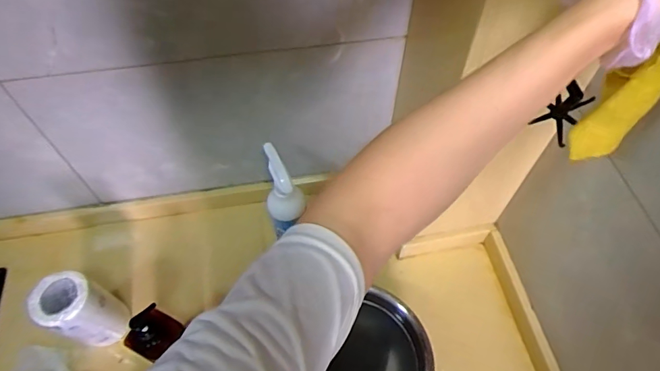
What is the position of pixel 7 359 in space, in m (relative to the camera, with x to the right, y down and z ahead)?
(-0.549, 0.295, 0.757)

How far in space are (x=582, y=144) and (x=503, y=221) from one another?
1.469 feet

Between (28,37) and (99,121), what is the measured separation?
0.204 meters

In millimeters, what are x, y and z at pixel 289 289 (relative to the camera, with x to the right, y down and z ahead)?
(-25, 65, 280)

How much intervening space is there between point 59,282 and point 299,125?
0.475 m

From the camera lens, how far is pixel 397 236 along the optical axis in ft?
1.082

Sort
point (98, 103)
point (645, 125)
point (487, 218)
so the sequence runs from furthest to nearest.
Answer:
1. point (487, 218)
2. point (98, 103)
3. point (645, 125)

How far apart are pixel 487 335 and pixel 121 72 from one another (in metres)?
0.757

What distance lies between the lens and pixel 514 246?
0.773m

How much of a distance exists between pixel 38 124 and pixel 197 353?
56.8 centimetres

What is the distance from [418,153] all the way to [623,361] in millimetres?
480

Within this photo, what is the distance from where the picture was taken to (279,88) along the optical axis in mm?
796

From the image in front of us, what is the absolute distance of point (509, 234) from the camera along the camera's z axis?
78.3cm

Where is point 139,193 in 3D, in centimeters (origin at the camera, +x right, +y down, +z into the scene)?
(-37.2, 1.5, 86.9)

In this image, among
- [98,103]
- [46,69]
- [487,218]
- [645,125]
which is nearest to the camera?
[645,125]

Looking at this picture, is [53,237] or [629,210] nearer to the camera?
[629,210]

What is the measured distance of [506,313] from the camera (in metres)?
0.815

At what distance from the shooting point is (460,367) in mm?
787

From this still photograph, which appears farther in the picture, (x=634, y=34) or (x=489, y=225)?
(x=489, y=225)

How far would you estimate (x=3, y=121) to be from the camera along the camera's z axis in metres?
0.635

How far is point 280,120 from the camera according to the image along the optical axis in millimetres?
853

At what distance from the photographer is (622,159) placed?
0.502 meters

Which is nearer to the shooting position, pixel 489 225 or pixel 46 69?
pixel 46 69
